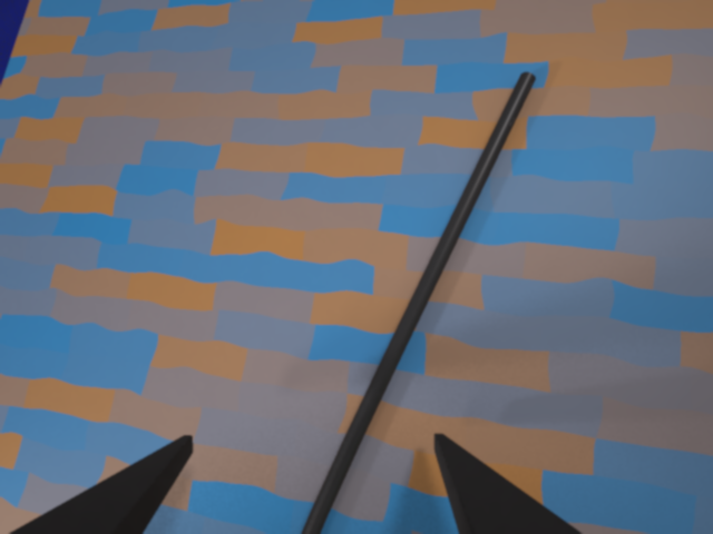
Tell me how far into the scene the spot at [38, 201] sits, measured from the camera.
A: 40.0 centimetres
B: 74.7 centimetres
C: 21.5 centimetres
C
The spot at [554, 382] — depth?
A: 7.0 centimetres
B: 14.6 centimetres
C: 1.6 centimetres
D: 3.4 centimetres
B
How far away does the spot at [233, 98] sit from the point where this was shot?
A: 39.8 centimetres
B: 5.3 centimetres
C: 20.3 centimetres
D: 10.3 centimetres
C
